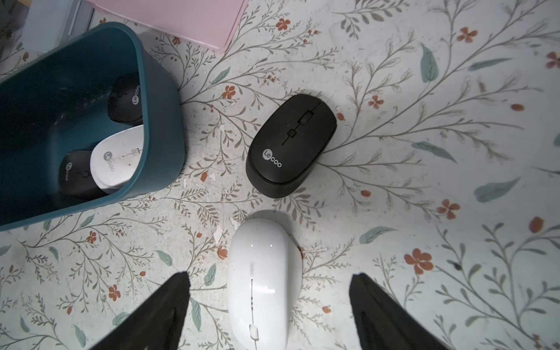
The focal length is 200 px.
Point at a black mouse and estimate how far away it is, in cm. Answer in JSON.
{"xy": [290, 141], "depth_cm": 17.1}
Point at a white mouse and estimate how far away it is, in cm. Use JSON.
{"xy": [117, 153], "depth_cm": 20.3}
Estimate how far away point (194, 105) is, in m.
0.24
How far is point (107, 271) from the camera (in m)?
0.24
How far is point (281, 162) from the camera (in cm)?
17.0
